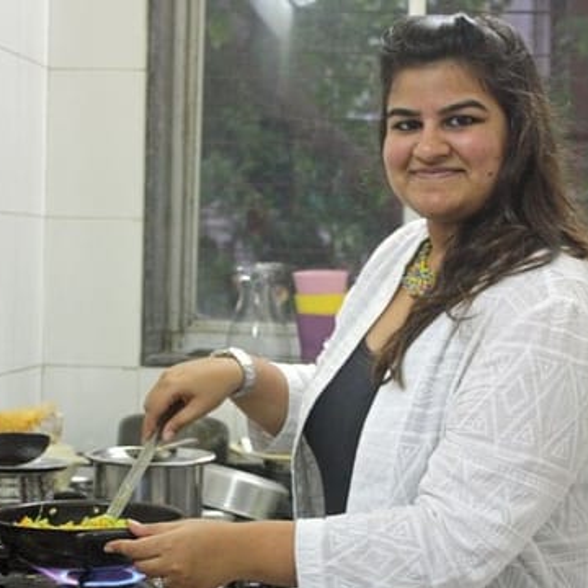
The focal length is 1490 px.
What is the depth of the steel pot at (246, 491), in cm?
237.3
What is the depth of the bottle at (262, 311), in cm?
303.9
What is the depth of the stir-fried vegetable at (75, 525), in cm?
169.5
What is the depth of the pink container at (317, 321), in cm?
301.4
